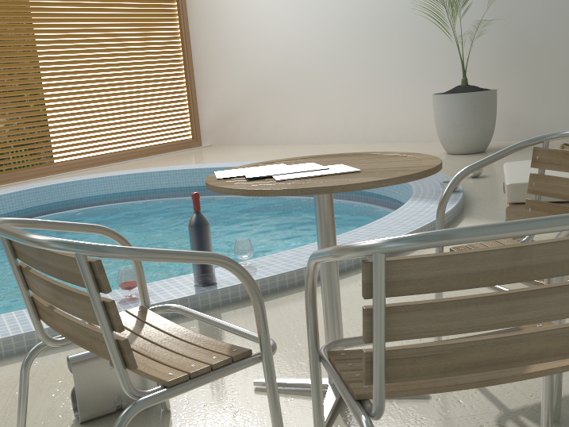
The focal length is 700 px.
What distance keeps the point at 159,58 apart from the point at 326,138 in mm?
3061

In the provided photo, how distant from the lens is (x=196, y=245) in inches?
126

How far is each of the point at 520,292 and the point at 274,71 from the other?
9154mm

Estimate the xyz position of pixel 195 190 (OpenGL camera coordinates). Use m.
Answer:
(-1.02, 0.26, -8.00)

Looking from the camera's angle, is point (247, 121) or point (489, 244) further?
point (247, 121)

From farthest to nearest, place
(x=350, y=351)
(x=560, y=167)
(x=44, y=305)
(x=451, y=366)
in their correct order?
1. (x=560, y=167)
2. (x=44, y=305)
3. (x=350, y=351)
4. (x=451, y=366)

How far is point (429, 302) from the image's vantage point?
1.27 meters

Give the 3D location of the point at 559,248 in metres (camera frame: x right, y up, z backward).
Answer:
(0.49, -0.06, -1.28)

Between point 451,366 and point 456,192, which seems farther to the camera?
point 456,192

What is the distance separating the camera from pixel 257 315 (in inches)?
64.8

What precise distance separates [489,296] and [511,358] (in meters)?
0.15

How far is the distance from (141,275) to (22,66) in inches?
309

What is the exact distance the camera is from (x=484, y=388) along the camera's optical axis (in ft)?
7.21

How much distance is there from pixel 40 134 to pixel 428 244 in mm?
8910

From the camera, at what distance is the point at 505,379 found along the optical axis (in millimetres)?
1461

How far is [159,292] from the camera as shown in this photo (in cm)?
322

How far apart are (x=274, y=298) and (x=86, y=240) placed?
3364 millimetres

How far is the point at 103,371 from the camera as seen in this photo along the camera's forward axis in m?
2.16

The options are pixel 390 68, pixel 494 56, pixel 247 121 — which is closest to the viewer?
pixel 494 56

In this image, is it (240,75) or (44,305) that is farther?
(240,75)

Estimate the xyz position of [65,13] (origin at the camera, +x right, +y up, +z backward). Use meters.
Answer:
(-2.97, 2.70, -9.46)

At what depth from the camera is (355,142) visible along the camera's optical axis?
9585 millimetres

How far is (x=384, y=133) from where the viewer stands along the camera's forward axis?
9282mm
